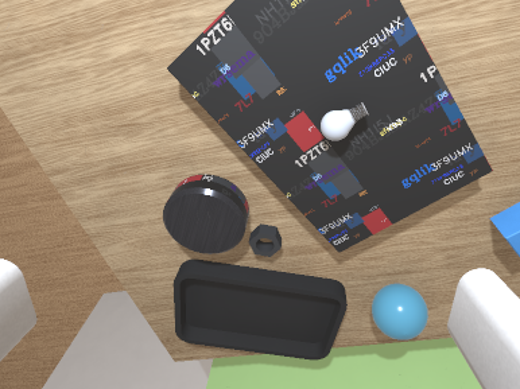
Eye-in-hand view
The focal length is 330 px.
Tell me which way, left or right, the TCP should go for the can.
Left.

Tell me which way, left or right, the TCP should go for the book.
Right.

Tell me which way, left or right, the TCP should go for the ball.
Right.

Tell me which way, left or right, the TCP should go for the bulb.
Right.

Tell me which way, left or right, the TCP should go for the point at (450, 107).
Right.

Tell me which way, left or right, the TCP should go for the point at (290, 81).
Right.

How far is it from the fingertips to the nut? No need to be exact.
About 306 mm.

